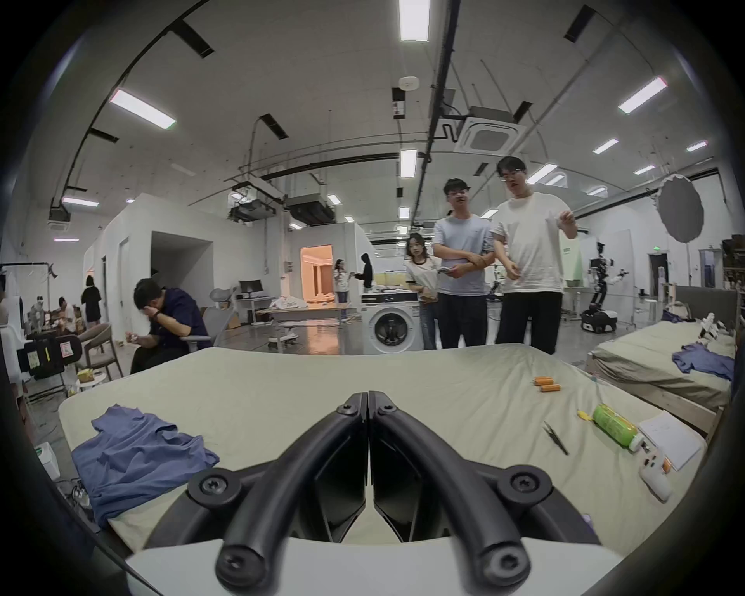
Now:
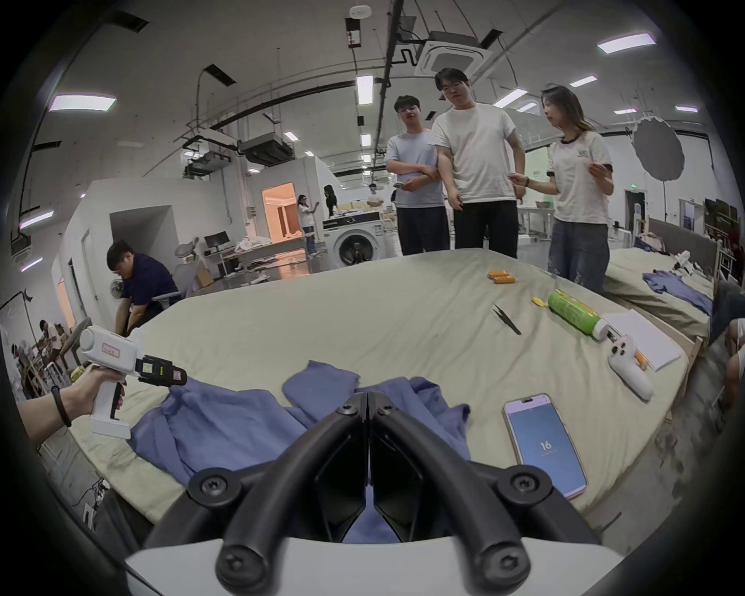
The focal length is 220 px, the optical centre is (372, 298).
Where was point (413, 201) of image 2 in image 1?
[456, 288]
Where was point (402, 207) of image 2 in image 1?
[445, 293]
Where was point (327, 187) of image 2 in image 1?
[364, 256]
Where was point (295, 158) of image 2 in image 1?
[335, 222]
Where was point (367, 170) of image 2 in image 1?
[402, 241]
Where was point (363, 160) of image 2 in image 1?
[399, 231]
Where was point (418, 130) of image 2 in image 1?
[465, 215]
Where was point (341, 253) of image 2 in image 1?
[376, 329]
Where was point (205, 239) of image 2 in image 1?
[240, 283]
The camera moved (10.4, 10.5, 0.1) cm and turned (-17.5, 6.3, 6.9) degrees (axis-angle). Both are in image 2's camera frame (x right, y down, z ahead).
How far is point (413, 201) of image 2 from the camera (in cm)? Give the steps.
Match in image 1: (456, 288)
Lens distortion: too large to triangulate
Depth by eye ≈ 145.7 cm
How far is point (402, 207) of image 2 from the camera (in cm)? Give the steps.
Match in image 1: (445, 293)
Lens distortion: small
Corrected for the turn = (445, 293) rotated by (17.5, -6.3, -6.9) degrees = (417, 217)
Shift in x = 417 − 402 = 15 px
Pixels from centre = 417 − 372 = 45 px
Depth = (focal length × move right − pixels from centre × move ahead) / shift = (220 × 10.4 − 45 × 0.1) / 15 = (2288 − 4.5) / 15 = 2283.5 / 15 = 152.2 cm
